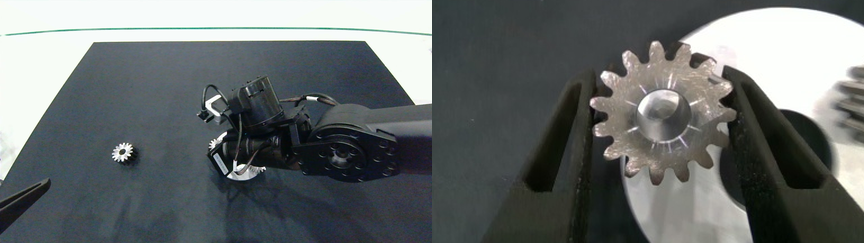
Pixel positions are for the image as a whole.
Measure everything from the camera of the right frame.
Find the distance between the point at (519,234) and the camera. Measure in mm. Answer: Its depth is about 68 millimetres.
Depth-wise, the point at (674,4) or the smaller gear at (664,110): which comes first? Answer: Pretty sure it's the smaller gear at (664,110).
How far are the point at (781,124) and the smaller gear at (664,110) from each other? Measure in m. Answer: My estimate is 0.031 metres.
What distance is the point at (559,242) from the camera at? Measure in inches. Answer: 2.6 inches or so.
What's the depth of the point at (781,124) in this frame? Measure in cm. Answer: It's 9.5 centimetres away.
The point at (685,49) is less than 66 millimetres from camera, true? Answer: No.
